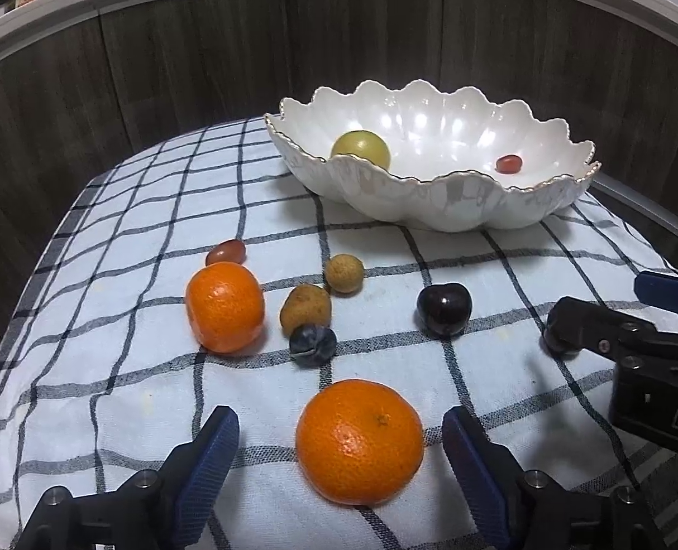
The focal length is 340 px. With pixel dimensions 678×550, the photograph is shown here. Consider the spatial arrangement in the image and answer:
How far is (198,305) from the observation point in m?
0.15

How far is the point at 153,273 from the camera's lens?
0.711 ft

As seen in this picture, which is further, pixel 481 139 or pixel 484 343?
pixel 481 139

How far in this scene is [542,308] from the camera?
17.9 centimetres

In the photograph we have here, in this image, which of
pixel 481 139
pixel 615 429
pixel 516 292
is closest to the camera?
pixel 615 429

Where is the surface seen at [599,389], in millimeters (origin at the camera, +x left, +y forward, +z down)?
(-137, 134, 55)

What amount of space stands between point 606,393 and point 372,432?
13.4cm

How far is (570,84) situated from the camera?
16.72 inches

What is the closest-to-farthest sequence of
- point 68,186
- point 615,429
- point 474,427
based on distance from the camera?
point 474,427 → point 615,429 → point 68,186

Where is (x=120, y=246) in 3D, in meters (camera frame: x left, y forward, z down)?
(0.182, 0.246, -0.029)

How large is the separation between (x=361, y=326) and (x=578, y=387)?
0.12m

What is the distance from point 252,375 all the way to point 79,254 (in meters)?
0.23

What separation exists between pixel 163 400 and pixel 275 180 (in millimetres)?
228

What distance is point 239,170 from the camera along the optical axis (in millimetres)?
337

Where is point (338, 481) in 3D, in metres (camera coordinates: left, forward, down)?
(0.000, 0.092, 0.063)

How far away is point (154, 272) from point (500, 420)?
0.755 feet

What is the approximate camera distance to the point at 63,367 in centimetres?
15.5

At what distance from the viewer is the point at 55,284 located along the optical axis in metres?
0.22

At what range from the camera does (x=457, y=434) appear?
0.09 meters

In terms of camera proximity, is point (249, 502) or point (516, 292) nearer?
point (249, 502)

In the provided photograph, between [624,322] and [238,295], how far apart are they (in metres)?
0.16

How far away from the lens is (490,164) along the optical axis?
0.32 meters

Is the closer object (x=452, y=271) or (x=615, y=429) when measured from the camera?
(x=615, y=429)
